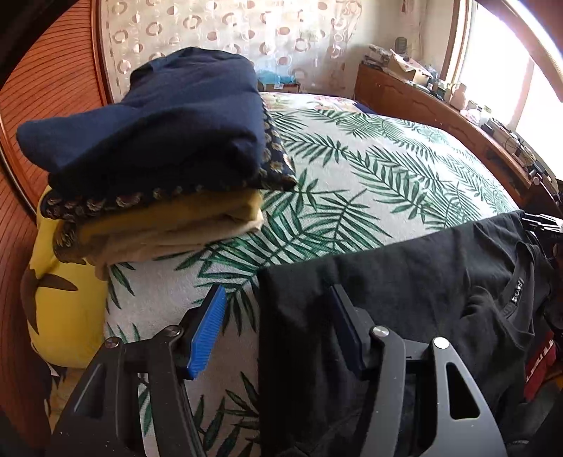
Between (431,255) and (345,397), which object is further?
(431,255)

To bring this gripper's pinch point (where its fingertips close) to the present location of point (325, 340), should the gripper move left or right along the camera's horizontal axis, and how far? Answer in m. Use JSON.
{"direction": "right", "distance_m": 0.026}

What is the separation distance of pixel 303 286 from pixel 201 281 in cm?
6.5

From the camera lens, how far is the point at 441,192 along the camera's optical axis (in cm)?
21.5

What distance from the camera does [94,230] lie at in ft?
0.324

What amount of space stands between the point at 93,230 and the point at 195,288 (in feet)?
0.256

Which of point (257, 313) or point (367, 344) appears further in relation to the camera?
point (257, 313)

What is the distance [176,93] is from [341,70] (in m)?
2.240

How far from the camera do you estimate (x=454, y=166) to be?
0.272 m

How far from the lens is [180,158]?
8.7 cm

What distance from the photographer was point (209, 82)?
12.7 cm

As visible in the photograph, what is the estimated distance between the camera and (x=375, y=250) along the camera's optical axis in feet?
0.465

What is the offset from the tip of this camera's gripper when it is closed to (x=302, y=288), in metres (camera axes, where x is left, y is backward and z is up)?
(-0.015, 0.008, 0.004)

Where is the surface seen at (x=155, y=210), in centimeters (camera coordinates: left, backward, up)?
(6.7, -10.8, 1.4)

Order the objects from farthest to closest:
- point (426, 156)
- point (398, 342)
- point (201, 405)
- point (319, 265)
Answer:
point (426, 156)
point (319, 265)
point (201, 405)
point (398, 342)

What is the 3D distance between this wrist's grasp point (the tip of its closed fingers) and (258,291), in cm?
1.1

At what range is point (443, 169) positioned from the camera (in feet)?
0.837

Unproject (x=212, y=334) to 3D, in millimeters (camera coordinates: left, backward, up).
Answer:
(29, -88, -44)

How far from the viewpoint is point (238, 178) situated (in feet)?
0.332

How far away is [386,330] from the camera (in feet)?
0.233

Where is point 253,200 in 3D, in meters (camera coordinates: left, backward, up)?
(0.014, -0.127, 0.021)

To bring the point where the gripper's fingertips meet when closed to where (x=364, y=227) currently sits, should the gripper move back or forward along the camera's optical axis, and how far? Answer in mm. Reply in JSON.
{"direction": "forward", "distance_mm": 36}

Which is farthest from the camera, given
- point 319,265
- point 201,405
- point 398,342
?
point 319,265

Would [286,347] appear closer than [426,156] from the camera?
Yes

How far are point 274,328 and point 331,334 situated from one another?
0.102 feet

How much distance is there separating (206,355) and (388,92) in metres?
2.104

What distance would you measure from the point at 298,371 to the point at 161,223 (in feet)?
0.363
